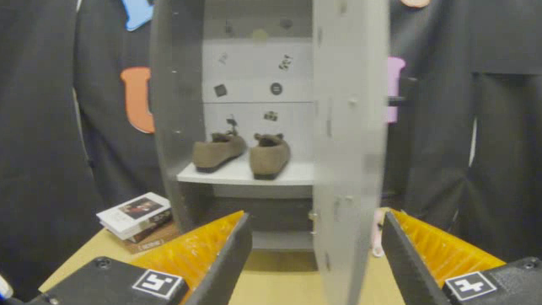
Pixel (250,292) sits 64 centimeters from the camera.
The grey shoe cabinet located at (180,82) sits 65 centimeters from the camera.
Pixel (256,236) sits 72 centimeters from the camera.
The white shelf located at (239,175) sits 64 centimeters from the camera.
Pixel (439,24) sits 89 centimeters from the camera.
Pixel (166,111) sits 60 centimeters from the camera.
